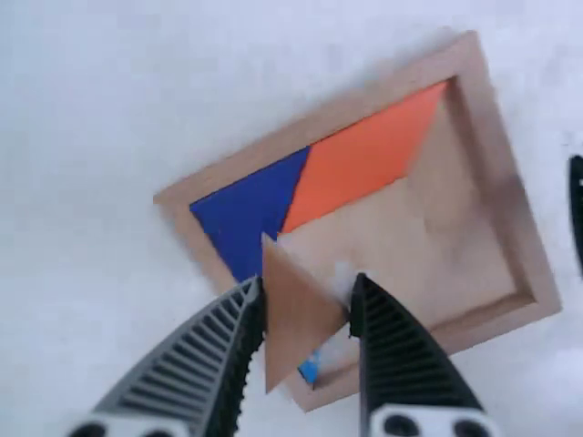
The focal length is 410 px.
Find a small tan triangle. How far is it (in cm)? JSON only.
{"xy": [304, 316], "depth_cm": 12.3}
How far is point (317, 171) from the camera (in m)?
0.147
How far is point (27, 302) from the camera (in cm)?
18.3
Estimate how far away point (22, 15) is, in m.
0.139
